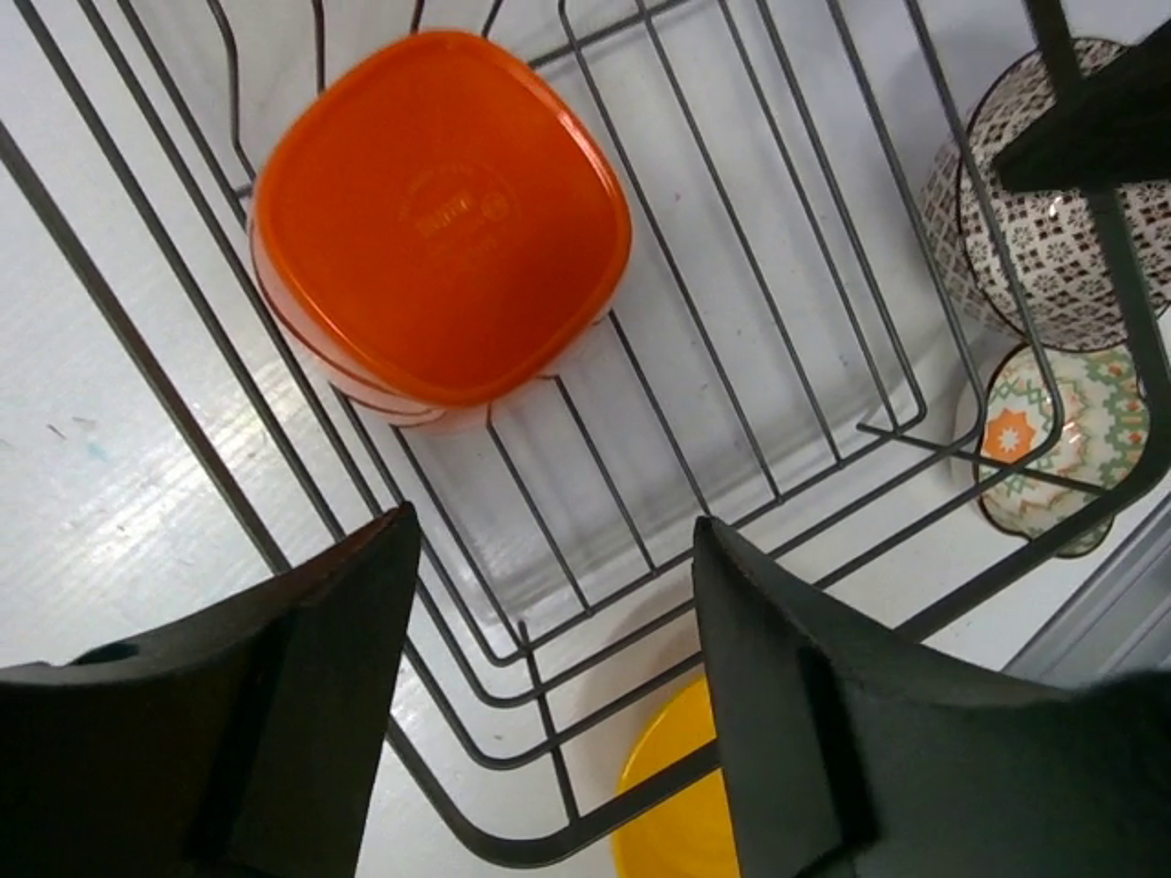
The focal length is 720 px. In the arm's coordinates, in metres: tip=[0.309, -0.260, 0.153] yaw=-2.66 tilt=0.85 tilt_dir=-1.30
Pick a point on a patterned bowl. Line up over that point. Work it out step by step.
Patterned bowl: at (1034, 220)
Where the gripper would land: (486, 466)
Offset right in the image: about 0.216 m
Offset up in the image: about 0.102 m
Image right, in the arm's axes = (cos(yaw), sin(yaw)) = (cos(-2.66), sin(-2.66)) = (-0.886, -0.463)
Image up, in the arm's axes = (-sin(yaw), cos(yaw)) = (0.463, -0.886)
Move = offset right * image right + offset up * image up = 0.216 * (-0.886, -0.463) + 0.102 * (0.463, -0.886) = (-0.144, -0.190) m
Target = tip + move = (0.309, -0.260) + (-0.144, -0.190) = (0.165, -0.450) m
Distance to move = sqrt((-0.144)^2 + (-0.190)^2) = 0.238 m
Lined up to begin with (within 0.02 m)? 0.238 >= 0.02, so no
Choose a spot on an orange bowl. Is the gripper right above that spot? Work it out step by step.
Orange bowl: at (440, 220)
Where the gripper would land: (486, 466)
Offset right in the image: about -0.022 m
Offset up in the image: about 0.070 m
Image right, in the arm's axes = (cos(yaw), sin(yaw)) = (cos(-2.66), sin(-2.66)) = (-0.886, -0.463)
Image up, in the arm's axes = (-sin(yaw), cos(yaw)) = (0.463, -0.886)
Move = offset right * image right + offset up * image up = -0.022 * (-0.886, -0.463) + 0.070 * (0.463, -0.886) = (0.052, -0.052) m
Target = tip + move = (0.309, -0.260) + (0.052, -0.052) = (0.361, -0.312) m
Distance to move = sqrt(0.052^2 + (-0.052)^2) = 0.074 m
Lined up (within 0.02 m)? 0.074 >= 0.02, so no
